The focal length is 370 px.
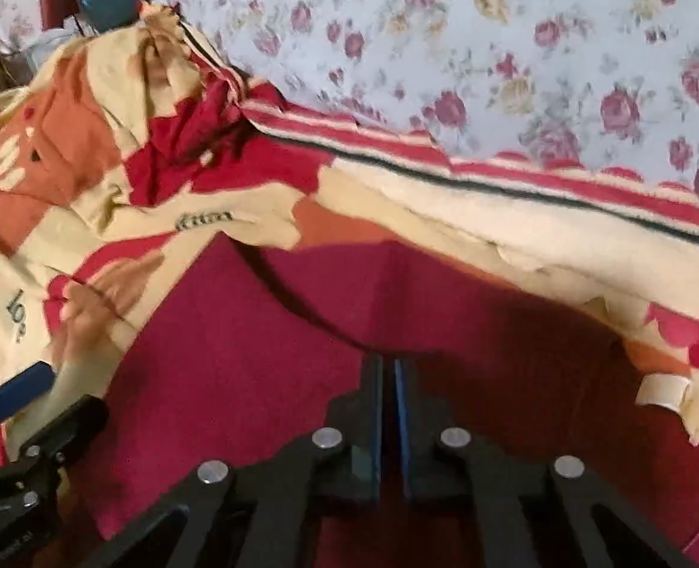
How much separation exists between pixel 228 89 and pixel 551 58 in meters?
0.276

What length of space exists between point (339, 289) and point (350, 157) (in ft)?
0.423

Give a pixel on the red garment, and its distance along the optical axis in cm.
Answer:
(255,359), 14.2 cm

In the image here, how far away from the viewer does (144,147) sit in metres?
0.300

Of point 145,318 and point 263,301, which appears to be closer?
point 263,301

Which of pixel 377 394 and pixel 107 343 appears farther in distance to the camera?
pixel 107 343

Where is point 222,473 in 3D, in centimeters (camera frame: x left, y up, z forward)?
(2.9, -4.2, 7.0)

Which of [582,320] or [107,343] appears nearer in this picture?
[582,320]

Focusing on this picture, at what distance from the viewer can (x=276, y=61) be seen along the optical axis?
0.941 ft

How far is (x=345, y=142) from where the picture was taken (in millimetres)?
259

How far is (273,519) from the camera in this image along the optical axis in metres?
0.058

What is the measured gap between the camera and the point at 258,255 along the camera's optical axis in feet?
0.615

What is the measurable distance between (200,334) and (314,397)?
60mm

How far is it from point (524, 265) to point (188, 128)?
30.3 cm

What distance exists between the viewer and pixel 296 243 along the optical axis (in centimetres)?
21.6

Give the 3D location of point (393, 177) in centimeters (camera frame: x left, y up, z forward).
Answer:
(-2.9, 7.0, 23.4)

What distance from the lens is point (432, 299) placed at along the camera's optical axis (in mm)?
156

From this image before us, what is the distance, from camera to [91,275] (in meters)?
0.240
